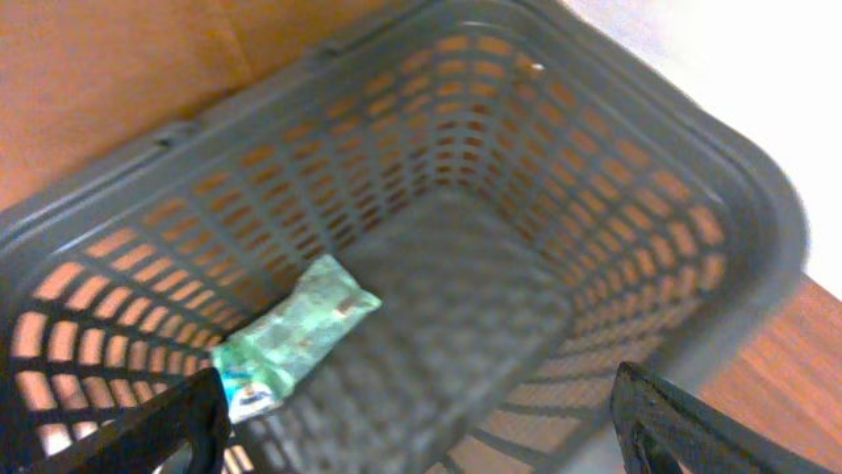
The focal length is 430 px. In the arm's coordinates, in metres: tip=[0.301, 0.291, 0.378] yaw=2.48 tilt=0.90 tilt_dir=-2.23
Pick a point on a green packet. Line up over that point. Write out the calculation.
Green packet: at (270, 353)
Where the gripper would land: (418, 430)
Offset right in the picture ~ -0.145 m
Offset up in the picture ~ 0.066 m
Picture right, in the arm's axes = (cos(yaw), sin(yaw)) = (cos(2.48), sin(2.48)) = (-0.789, 0.614)
Picture up, in the arm's axes = (-sin(yaw), cos(yaw)) = (-0.614, -0.789)
Move = offset right * picture right + offset up * picture up = -0.145 * (-0.789, 0.614) + 0.066 * (-0.614, -0.789) = (0.074, -0.141) m
Goal = tip + move = (0.301, 0.291) + (0.074, -0.141) = (0.375, 0.150) m
Length of the move = sqrt(0.074**2 + (-0.141)**2) = 0.159 m
Lined up before moving (within 0.02 m)? 0.159 >= 0.02, so no
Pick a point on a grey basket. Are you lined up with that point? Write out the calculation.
Grey basket: at (562, 221)
Where the gripper would land: (418, 430)
Offset right in the picture ~ 0.138 m
Offset up in the picture ~ 0.185 m
Picture right, in the arm's axes = (cos(yaw), sin(yaw)) = (cos(2.48), sin(2.48)) = (-0.789, 0.614)
Picture up, in the arm's axes = (-sin(yaw), cos(yaw)) = (-0.614, -0.789)
Move = offset right * picture right + offset up * picture up = 0.138 * (-0.789, 0.614) + 0.185 * (-0.614, -0.789) = (-0.222, -0.061) m
Goal = tip + move = (0.301, 0.291) + (-0.222, -0.061) = (0.079, 0.230) m
Length of the move = sqrt((-0.222)**2 + (-0.061)**2) = 0.230 m
Lined up (within 0.02 m)? 0.230 >= 0.02, so no
